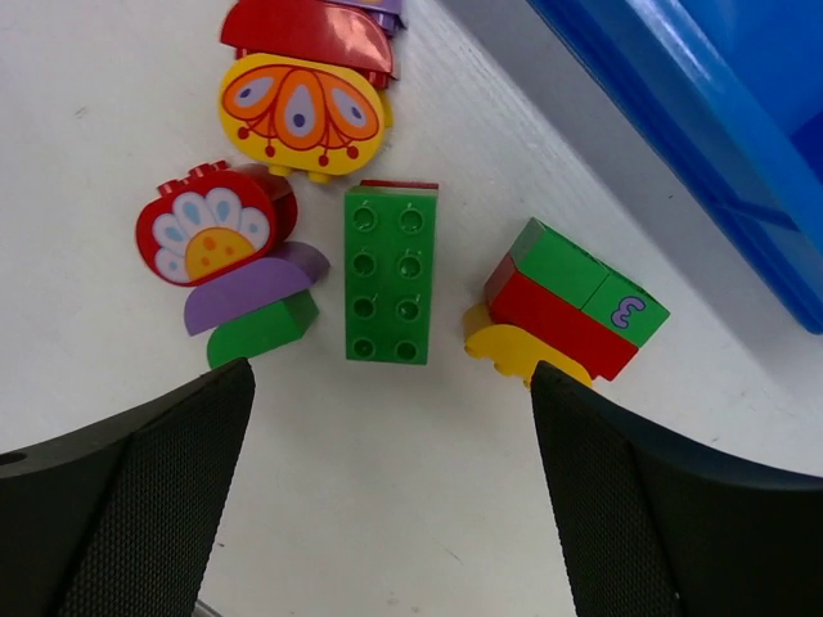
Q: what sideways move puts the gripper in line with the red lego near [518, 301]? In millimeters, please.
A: Right 50 mm
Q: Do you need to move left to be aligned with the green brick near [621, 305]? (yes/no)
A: No
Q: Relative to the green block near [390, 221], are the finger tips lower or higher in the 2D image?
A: Lower
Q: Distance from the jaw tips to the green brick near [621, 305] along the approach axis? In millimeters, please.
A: Approximately 52 mm
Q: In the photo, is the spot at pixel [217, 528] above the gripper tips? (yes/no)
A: No
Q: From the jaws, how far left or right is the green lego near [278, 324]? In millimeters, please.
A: Left 52 mm
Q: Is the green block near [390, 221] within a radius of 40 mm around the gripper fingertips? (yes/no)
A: No
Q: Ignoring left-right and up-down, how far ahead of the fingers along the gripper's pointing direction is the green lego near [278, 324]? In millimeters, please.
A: Approximately 53 mm
